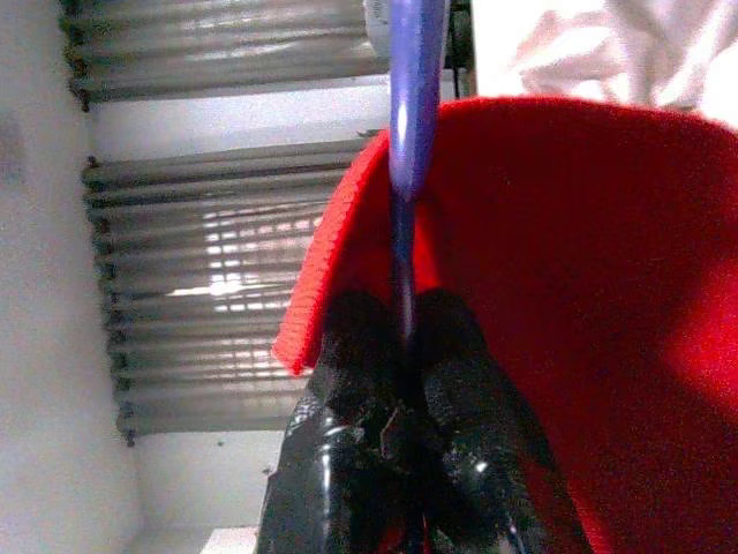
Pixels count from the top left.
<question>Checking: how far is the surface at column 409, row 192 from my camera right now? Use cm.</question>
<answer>7.5 cm</answer>
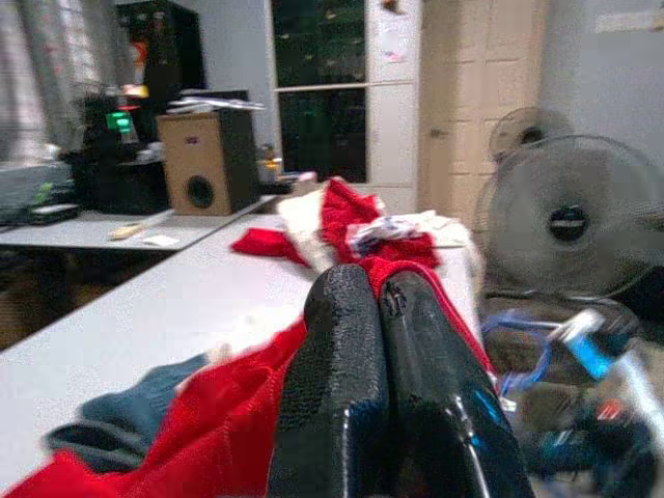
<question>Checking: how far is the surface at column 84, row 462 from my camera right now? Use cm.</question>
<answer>31.3 cm</answer>
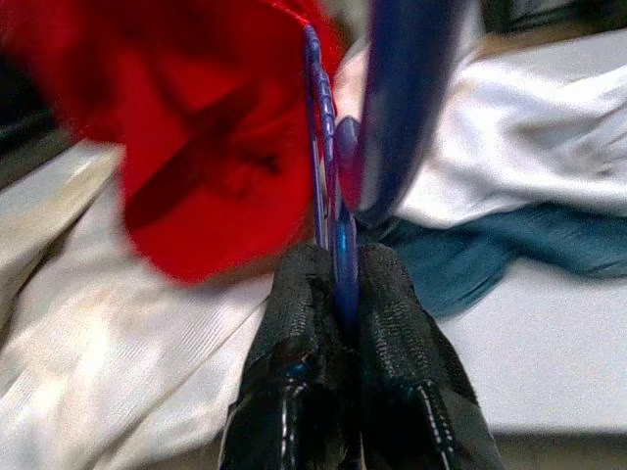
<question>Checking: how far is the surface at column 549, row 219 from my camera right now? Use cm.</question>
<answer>28.8 cm</answer>
